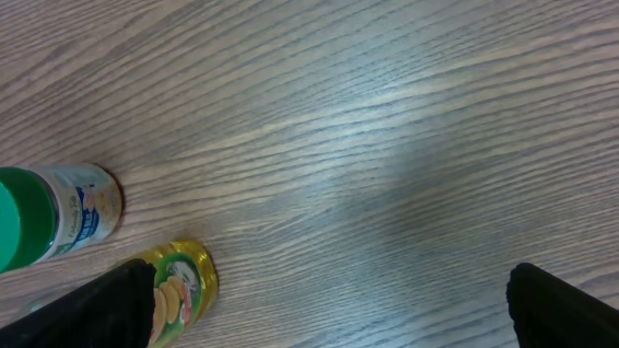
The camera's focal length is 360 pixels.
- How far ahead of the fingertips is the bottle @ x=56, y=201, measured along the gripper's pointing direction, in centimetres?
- 12.1 centimetres.
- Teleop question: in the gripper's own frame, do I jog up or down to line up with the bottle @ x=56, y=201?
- Down.
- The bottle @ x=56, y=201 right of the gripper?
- No.
